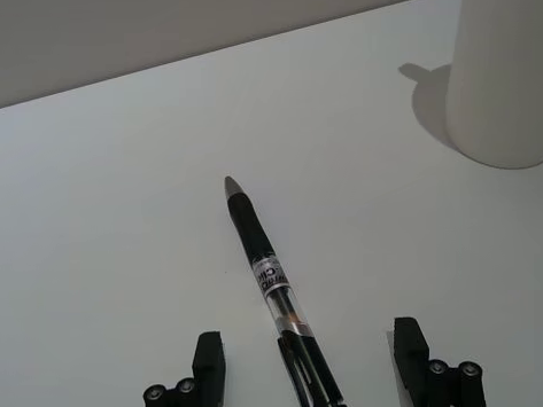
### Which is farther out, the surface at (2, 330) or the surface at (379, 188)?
The surface at (379, 188).

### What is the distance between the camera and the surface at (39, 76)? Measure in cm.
Approximately 30.1 centimetres.

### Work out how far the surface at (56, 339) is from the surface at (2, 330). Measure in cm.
Approximately 2.5 centimetres.

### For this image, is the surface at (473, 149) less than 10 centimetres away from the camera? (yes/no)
No.

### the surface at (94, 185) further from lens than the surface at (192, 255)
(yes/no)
Yes.

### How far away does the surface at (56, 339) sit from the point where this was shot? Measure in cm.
Approximately 19.0 centimetres.

